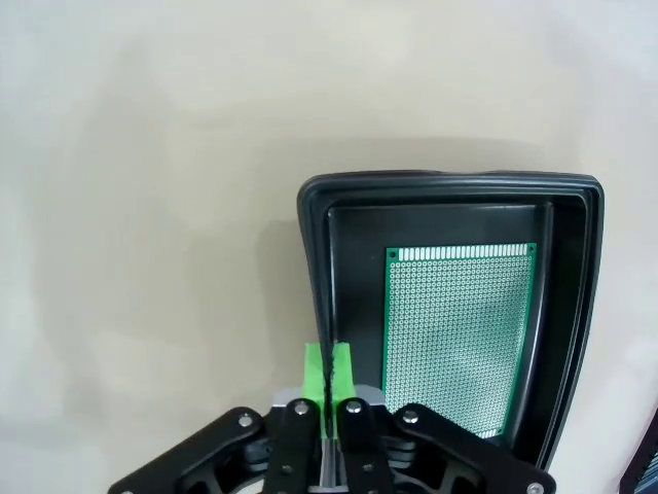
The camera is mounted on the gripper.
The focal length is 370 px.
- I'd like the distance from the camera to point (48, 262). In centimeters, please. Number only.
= 14.6
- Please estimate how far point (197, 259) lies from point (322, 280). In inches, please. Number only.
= 2.4
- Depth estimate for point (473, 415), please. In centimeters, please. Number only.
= 18.8
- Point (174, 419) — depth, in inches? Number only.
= 6.7
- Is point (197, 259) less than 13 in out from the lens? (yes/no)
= yes
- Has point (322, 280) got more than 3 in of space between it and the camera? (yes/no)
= yes
